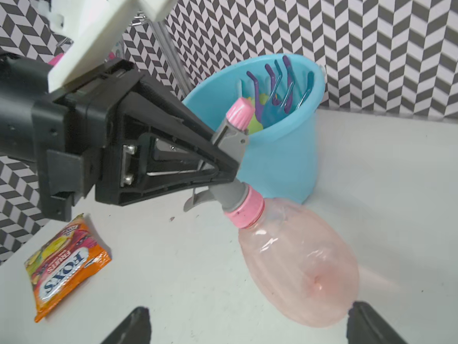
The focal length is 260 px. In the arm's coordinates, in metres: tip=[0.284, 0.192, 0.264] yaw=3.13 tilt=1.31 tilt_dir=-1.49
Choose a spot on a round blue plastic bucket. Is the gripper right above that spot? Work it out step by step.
Round blue plastic bucket: pixel (281, 160)
Going straight down, the gripper lands: below the picture
Error right in the picture ≈ 0.018 m
Error up in the picture ≈ 0.224 m
Picture right, in the arm's axes = (cos(yaw), sin(yaw)) = (cos(3.13), sin(3.13)) = (-1.000, 0.012)
Picture up, in the arm's axes = (-sin(yaw), cos(yaw)) = (-0.012, -1.000)
Move = error right * picture right + error up * picture up = 0.018 * (-1.000, 0.012) + 0.224 * (-0.012, -1.000) = (-0.021, -0.224) m
New position = tip + move = (0.284, 0.192) + (-0.021, -0.224) = (0.263, -0.032) m
Distance to move = sqrt((-0.021)^2 + (-0.224)^2) = 0.225 m
Lined up (within 0.02 m)? 0.225 >= 0.02, so no
